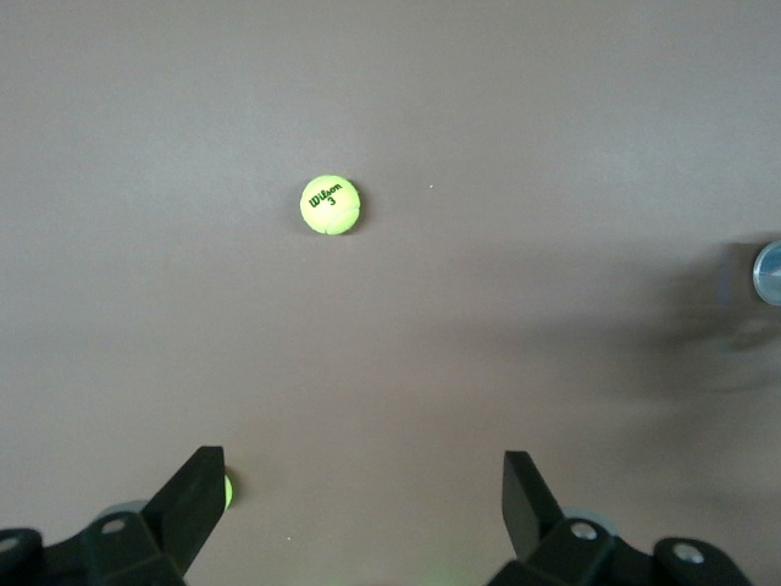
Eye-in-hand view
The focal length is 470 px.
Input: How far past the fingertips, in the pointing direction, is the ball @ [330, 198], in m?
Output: 0.375 meters
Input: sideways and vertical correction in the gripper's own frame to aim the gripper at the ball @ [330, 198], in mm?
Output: 62 millimeters to the left; 141 millimeters up
